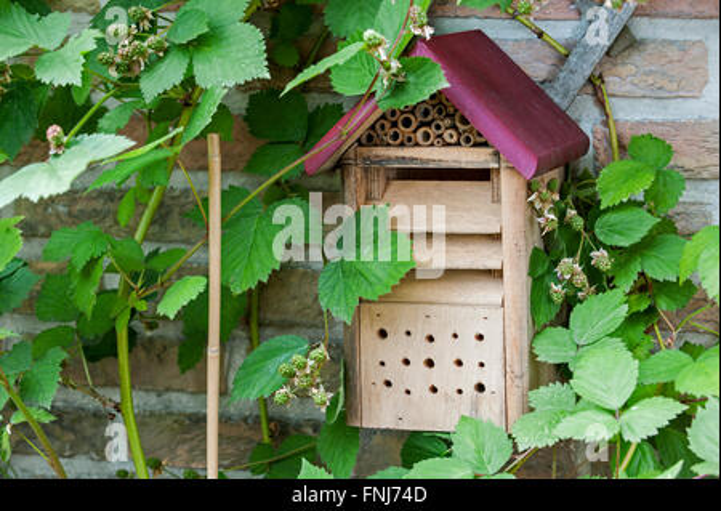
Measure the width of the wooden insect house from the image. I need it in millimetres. 173 mm
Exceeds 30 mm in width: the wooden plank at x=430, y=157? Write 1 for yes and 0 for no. 0
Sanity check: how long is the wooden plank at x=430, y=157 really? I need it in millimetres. 100 mm
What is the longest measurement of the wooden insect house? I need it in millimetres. 291 mm
